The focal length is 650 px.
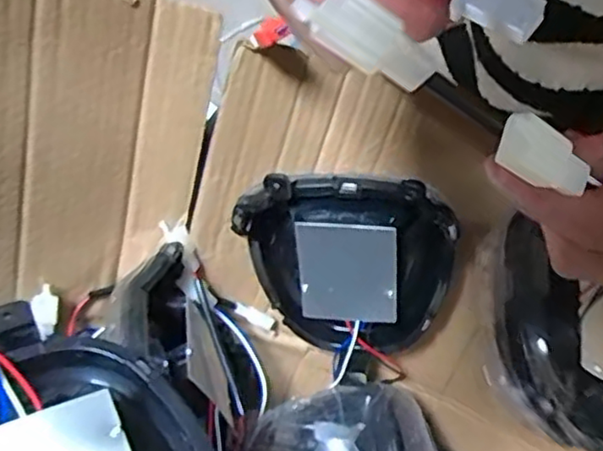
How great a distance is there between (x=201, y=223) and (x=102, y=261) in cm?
6.7

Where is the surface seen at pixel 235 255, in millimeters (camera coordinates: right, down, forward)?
(-45, 21, 460)

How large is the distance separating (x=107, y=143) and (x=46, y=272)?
88 mm

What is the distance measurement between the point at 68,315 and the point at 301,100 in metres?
0.203

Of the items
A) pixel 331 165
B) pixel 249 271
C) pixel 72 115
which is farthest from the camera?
pixel 249 271

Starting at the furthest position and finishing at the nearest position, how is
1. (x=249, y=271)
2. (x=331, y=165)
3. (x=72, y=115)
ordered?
(x=249, y=271) → (x=331, y=165) → (x=72, y=115)

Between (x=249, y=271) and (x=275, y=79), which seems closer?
(x=275, y=79)

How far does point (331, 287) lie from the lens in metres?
0.414

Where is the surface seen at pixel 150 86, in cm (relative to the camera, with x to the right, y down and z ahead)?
(-8.7, -8.1, 40.0)

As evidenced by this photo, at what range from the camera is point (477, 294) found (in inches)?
17.74

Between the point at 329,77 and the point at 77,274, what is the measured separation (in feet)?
0.663

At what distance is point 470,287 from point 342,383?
11.3 centimetres

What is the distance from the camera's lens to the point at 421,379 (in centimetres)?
48.6

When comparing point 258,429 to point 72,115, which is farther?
point 258,429

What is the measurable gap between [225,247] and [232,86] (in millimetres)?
117

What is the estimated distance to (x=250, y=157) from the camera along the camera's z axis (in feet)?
1.371

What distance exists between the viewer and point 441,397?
0.489 metres

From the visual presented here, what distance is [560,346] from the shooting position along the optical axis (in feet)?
1.015

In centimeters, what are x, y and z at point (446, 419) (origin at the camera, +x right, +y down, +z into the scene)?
(11.5, 15.4, 49.8)

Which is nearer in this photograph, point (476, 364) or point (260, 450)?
point (260, 450)

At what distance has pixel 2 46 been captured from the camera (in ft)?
1.124

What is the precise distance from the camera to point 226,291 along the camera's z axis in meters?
0.480

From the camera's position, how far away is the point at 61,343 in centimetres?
34.4
